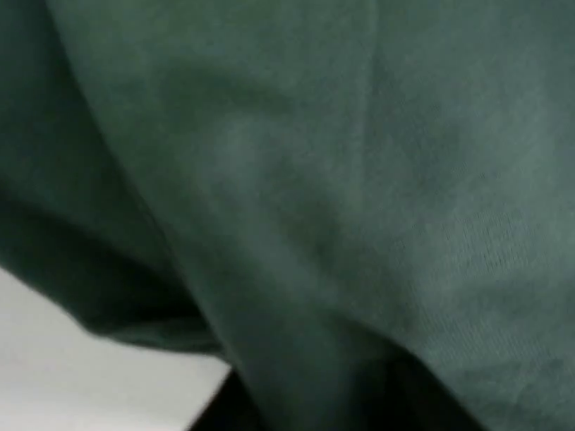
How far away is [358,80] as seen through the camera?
112 millimetres

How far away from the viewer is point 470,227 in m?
0.118

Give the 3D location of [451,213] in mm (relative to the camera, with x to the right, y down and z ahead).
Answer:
(30, 0, 117)

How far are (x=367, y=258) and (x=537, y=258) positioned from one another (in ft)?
0.114

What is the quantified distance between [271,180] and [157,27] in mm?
31

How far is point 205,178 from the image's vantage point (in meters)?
0.108

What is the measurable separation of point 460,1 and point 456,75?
0.040 feet

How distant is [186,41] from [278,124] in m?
0.020

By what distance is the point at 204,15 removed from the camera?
106mm

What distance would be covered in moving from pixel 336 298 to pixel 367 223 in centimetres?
1.4

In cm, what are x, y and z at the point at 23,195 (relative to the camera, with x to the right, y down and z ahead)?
(-4.7, -0.4, 11.7)

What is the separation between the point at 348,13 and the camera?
11.0 centimetres

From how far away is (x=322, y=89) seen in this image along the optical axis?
111 millimetres

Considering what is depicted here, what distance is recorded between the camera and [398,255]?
4.57 inches

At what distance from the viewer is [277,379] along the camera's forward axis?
10.4cm

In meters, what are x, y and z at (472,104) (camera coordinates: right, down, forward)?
(0.033, -0.020, 0.114)

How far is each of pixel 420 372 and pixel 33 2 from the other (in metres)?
0.089

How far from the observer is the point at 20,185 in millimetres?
117
